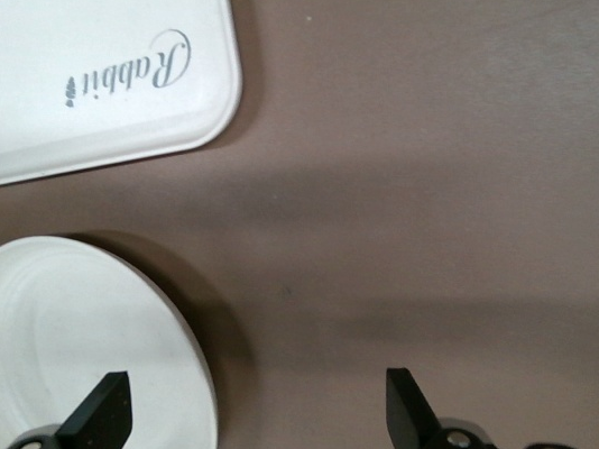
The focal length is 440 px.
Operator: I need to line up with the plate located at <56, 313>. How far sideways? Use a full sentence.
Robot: The off-center distance of the plate located at <56, 313> from the gripper centerline is 14.3 centimetres left.
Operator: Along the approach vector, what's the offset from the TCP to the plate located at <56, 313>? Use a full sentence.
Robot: The forward offset of the plate located at <56, 313> from the gripper's fingertips along the approach axis is 12.6 centimetres.
